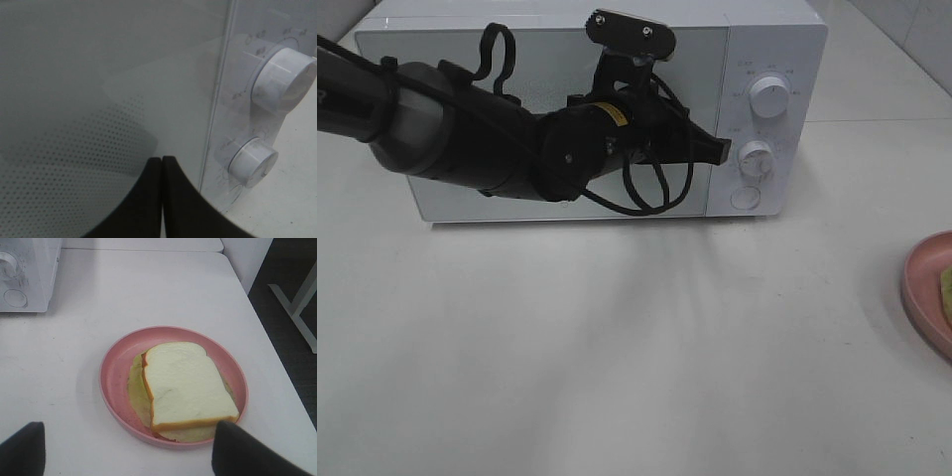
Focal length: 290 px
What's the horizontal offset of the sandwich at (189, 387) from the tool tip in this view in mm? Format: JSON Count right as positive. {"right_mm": 80}
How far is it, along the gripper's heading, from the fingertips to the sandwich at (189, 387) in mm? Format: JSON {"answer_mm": 239}
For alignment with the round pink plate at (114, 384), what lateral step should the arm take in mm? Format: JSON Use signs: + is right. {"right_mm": -19}
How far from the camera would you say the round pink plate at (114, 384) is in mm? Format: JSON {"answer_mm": 427}
